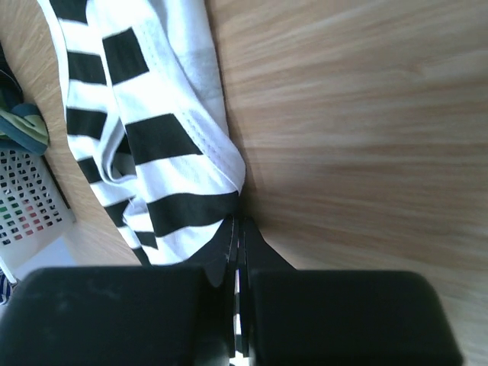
**Say the depth of the cloth at 156,155. Round it.**
16 centimetres.

**Work out how far left or right the white slotted basket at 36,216 is from the claw. Round it.**
About 29 centimetres left, I think.

**Tell me which way, left or right, the TCP should go for the cloth at 156,155.**
Pretty sure it's left.

**Moving forward 22 centimetres along where it's aimed, does the hand stay short of the white slotted basket? Reply YES or NO.**
NO

